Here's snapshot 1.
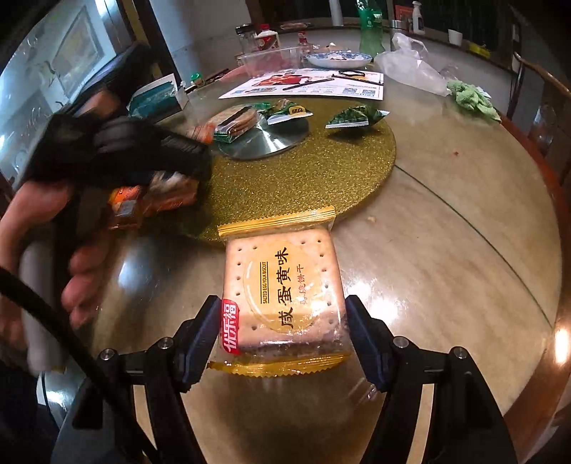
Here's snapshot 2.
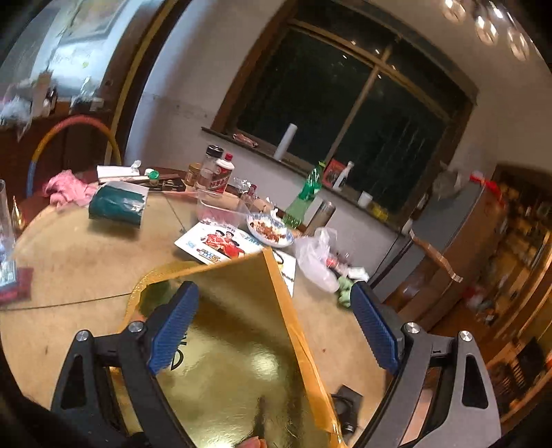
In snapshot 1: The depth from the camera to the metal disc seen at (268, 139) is 24 cm.
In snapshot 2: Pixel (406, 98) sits 119 cm from the camera.
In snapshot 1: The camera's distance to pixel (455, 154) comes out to 20 cm.
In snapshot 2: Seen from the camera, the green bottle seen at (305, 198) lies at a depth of 83 cm.
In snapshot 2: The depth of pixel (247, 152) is 150 cm.
